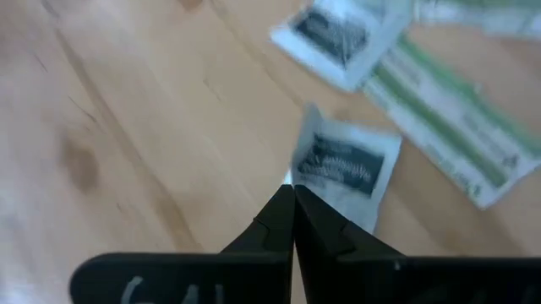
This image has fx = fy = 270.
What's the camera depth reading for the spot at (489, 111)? 0.114m
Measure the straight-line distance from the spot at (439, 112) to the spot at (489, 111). 0.020m
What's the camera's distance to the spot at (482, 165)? 0.109m
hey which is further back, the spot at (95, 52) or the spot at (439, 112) the spot at (95, 52)
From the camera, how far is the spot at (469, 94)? 0.117m
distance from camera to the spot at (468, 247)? 0.105m
